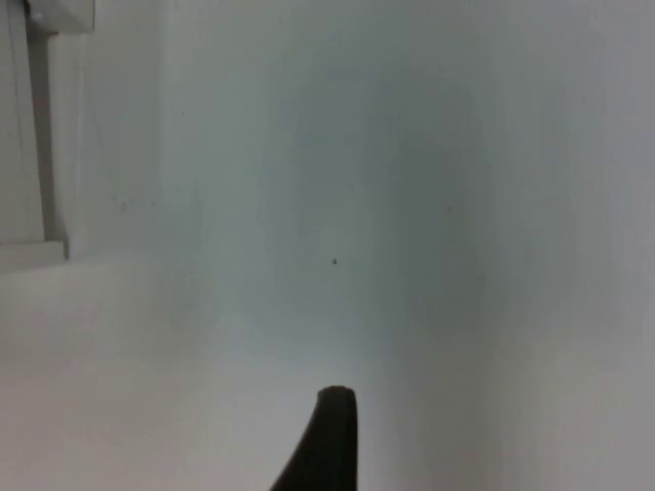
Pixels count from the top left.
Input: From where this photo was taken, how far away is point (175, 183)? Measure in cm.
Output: 32.4 centimetres.
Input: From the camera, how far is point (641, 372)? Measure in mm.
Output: 307 millimetres.
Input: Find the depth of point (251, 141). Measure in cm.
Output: 32.3 centimetres.
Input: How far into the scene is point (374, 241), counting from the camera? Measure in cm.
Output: 31.7 centimetres.
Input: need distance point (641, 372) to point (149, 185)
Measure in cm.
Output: 26.3 centimetres.
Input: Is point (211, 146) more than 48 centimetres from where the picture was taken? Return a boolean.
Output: False
